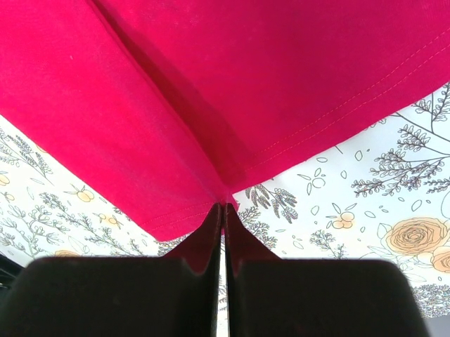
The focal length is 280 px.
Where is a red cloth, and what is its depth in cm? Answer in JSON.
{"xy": [176, 104], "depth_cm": 15.6}
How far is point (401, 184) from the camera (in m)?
0.168
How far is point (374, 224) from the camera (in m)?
0.190
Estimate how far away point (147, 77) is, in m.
0.149
